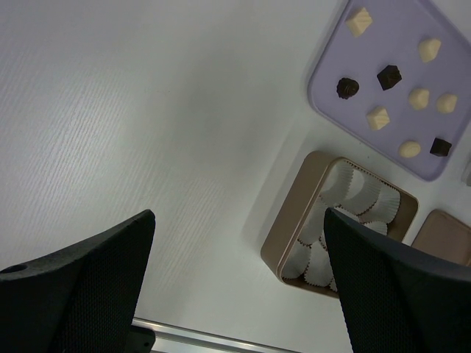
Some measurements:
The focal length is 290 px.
In this photo, the way the tan box @ [318, 165] must go, left or right, to reach the tray @ [402, 22] is right.
Vertical direction in the photo, the tan box @ [318, 165] to the tray @ [402, 22]: up.
